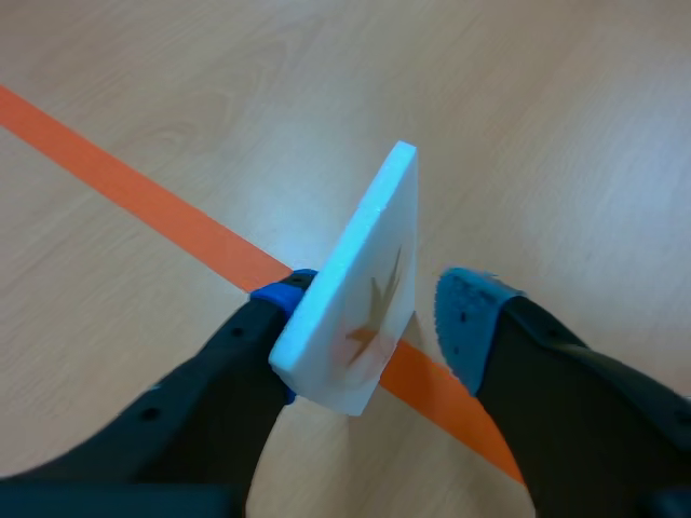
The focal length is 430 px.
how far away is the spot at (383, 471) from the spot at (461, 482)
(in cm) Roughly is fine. around 3 cm
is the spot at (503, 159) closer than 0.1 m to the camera no
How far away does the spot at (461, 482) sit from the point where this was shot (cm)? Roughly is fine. around 14 cm
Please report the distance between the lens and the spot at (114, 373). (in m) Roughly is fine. around 0.17 m
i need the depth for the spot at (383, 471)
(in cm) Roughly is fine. around 15 cm
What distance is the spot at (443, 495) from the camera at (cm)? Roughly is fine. around 14 cm
